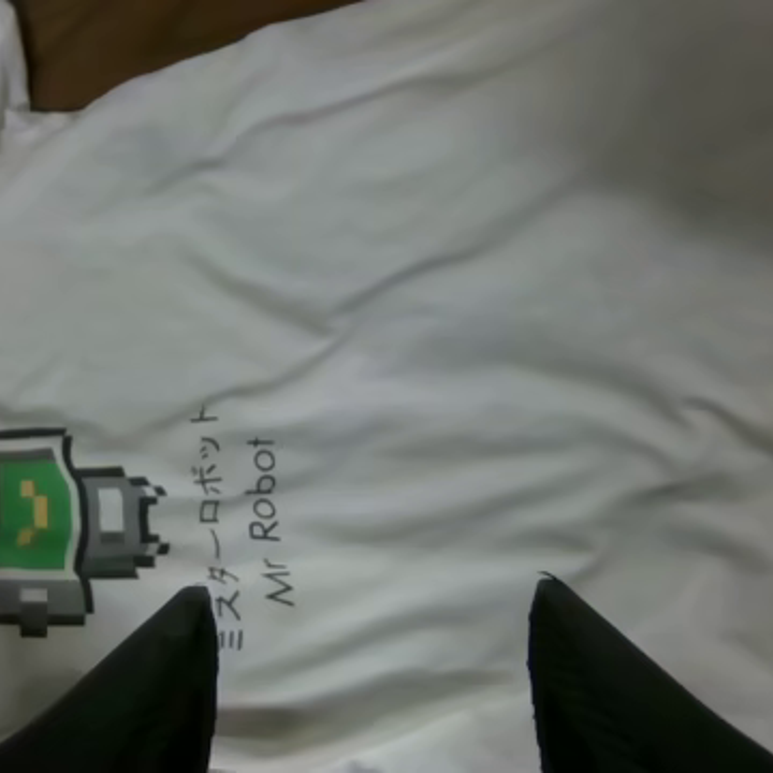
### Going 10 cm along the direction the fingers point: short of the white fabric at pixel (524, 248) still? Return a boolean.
True

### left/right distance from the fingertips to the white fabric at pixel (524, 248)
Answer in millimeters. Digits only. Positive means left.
-62

